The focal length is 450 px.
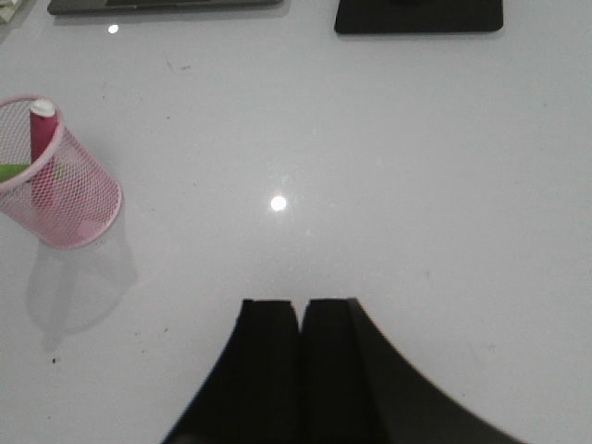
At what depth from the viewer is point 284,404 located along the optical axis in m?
0.08

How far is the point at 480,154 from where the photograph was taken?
376 mm

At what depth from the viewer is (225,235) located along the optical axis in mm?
378

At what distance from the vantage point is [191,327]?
0.34 m

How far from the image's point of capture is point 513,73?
1.354 feet

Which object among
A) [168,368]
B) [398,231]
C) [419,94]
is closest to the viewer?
[168,368]

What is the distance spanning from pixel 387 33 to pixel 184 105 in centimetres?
21.8

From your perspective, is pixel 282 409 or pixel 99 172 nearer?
pixel 282 409

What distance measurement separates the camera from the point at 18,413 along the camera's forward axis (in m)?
0.33

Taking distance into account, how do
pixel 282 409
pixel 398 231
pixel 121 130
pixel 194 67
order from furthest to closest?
pixel 194 67 > pixel 121 130 > pixel 398 231 > pixel 282 409

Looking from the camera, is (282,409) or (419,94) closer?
(282,409)

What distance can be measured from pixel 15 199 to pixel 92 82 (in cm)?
22.3

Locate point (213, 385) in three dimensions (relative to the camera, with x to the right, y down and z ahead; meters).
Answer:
(-0.014, 0.031, 0.082)

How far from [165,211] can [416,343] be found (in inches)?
9.22

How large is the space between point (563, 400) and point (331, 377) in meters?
0.26

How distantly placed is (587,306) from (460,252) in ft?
0.28

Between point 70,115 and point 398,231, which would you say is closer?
point 398,231

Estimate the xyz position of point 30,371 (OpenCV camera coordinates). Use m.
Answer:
(-0.198, 0.121, 0.347)

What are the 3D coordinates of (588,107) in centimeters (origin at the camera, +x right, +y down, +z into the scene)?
(24.5, -8.6, 38.1)

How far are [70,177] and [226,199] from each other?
122mm

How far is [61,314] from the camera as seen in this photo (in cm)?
36.7

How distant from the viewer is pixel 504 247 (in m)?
0.33

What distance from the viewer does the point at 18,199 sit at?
1.076 feet
